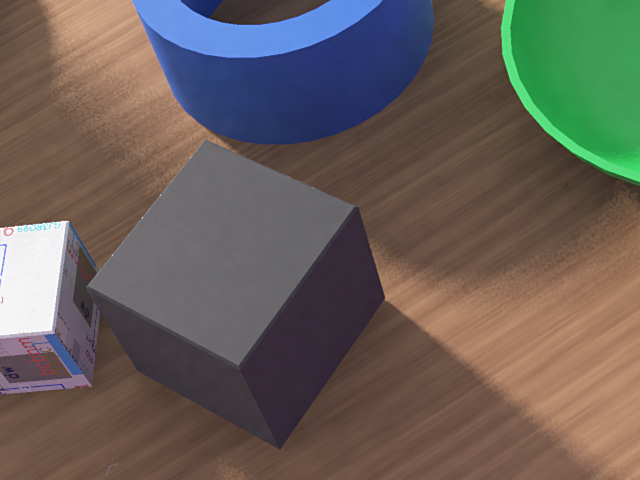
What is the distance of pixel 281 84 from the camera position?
0.472m

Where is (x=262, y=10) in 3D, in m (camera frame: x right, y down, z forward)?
(-0.022, -0.089, 0.539)

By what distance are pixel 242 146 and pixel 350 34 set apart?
65 millimetres

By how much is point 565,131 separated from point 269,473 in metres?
0.146

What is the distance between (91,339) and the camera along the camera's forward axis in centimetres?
46.2

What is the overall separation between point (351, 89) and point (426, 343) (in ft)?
0.317

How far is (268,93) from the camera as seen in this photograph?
47.6 centimetres

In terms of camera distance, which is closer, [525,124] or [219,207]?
[219,207]

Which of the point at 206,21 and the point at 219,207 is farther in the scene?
the point at 206,21

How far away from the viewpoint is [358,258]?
42.6cm

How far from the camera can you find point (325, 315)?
422mm

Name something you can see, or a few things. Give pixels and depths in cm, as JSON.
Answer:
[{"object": "box", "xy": [241, 290], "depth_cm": 40.3}]

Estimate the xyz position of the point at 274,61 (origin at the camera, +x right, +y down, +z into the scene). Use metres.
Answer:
(-0.015, -0.059, 0.462)

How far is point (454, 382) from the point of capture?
0.434m

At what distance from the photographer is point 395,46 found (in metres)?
0.484

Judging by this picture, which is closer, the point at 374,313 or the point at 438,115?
the point at 374,313

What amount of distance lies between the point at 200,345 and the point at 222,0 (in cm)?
19.5

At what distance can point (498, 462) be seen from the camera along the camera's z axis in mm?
417
